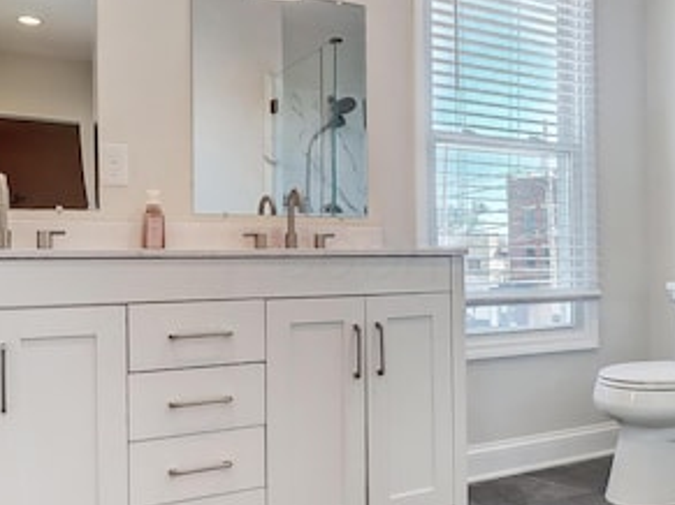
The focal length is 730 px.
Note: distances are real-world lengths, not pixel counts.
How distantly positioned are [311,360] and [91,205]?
806 mm

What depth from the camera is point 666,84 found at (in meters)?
3.03

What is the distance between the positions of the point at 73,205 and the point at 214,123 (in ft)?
1.57

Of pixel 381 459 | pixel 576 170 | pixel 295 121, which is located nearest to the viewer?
pixel 381 459

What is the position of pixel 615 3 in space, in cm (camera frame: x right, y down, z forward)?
(121, -108, 306)

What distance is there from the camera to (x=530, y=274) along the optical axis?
113 inches

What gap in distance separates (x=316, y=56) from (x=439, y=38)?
1.73 ft

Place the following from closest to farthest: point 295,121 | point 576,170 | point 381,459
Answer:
point 381,459
point 295,121
point 576,170

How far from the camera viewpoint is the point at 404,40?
263 centimetres

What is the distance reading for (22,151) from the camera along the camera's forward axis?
7.04 ft

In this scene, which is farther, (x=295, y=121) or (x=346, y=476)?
(x=295, y=121)

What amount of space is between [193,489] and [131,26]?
1346mm

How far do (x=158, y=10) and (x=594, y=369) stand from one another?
7.03 feet

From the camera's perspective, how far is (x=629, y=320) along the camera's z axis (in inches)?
121

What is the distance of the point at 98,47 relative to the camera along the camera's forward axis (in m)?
2.23

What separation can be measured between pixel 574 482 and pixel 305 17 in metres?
1.93

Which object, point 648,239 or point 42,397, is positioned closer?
point 42,397

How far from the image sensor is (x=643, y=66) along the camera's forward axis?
3.11m

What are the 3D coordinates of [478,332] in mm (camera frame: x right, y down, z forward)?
(554, 310, 2784)

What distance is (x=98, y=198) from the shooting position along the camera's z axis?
86.9 inches

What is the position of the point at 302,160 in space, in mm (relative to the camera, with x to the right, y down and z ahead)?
(-104, -301, 2444)

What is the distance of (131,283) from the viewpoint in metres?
1.74
